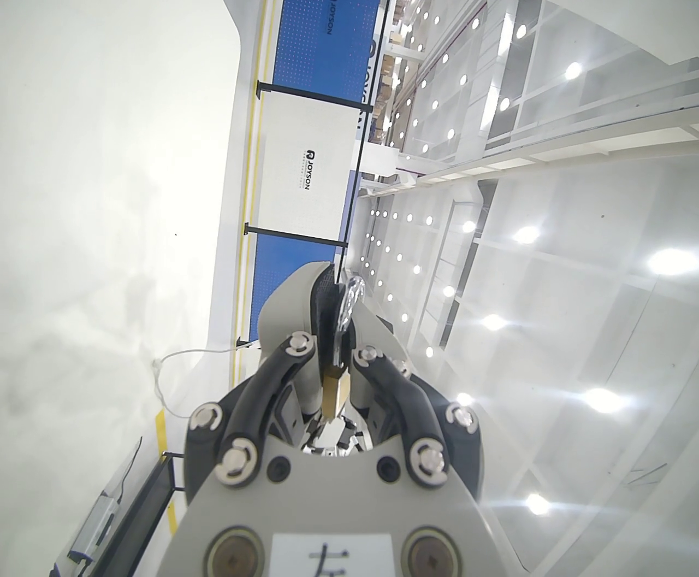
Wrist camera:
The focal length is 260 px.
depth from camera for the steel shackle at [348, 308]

Around 0.11 m.

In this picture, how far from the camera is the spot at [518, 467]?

Depth: 5.49 m.

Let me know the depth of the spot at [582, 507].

That's 4.40 m.

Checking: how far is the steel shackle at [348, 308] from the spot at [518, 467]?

Roughly 7.77 m.

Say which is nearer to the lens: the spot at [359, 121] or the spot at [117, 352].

The spot at [117, 352], by the look of it.

